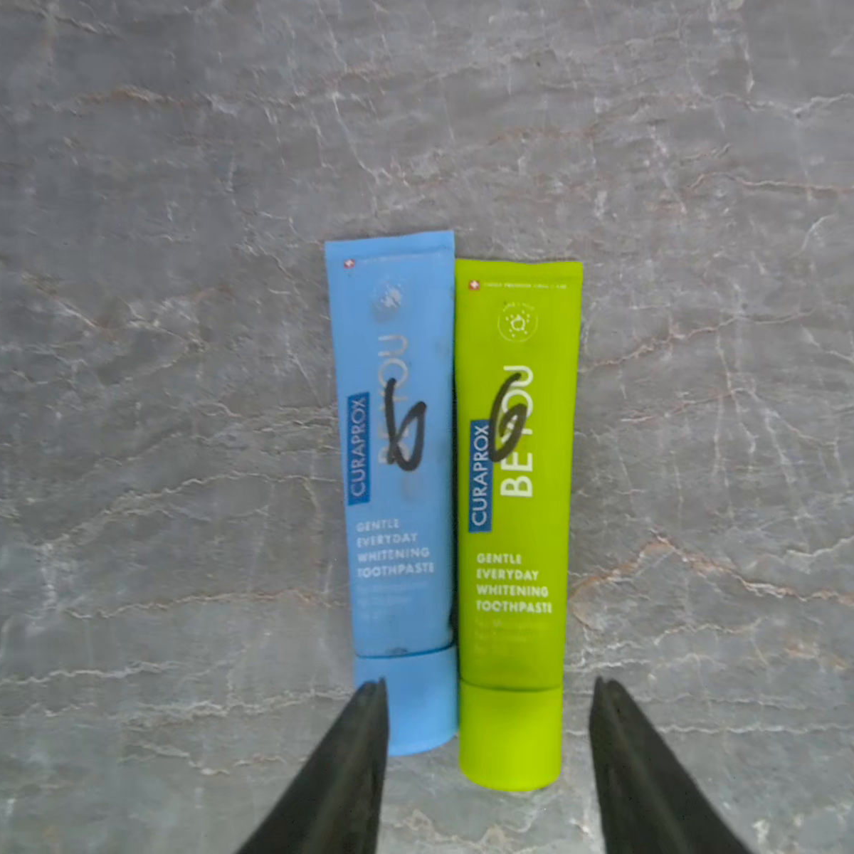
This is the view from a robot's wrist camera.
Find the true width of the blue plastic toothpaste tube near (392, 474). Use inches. Best guess: 1.2 in.
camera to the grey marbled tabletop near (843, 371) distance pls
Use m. Looks like 0.169 m.
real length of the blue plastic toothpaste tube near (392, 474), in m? I make the blue plastic toothpaste tube near (392, 474) about 0.151 m.
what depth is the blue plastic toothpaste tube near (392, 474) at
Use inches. Maybe 5.6 in.
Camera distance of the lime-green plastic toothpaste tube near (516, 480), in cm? The camera is 14.4 cm from the lime-green plastic toothpaste tube near (516, 480).
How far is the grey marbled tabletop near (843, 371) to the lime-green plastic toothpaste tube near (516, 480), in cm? roughly 12.5 cm
